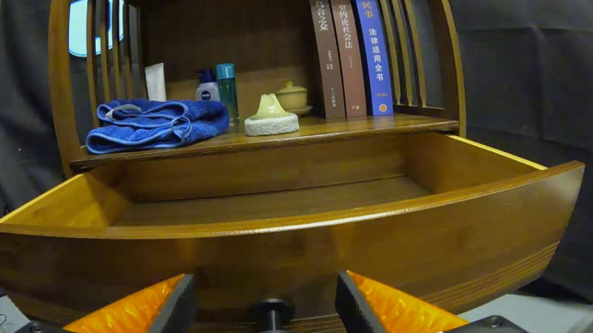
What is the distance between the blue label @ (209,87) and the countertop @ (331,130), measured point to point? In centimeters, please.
34.3 centimeters
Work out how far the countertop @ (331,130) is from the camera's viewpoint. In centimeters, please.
36.4 centimeters
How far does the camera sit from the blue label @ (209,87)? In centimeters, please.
57.9 centimeters
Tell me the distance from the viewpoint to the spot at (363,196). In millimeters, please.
404 millimeters
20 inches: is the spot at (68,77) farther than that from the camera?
No
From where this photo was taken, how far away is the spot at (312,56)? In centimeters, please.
58.2 centimeters
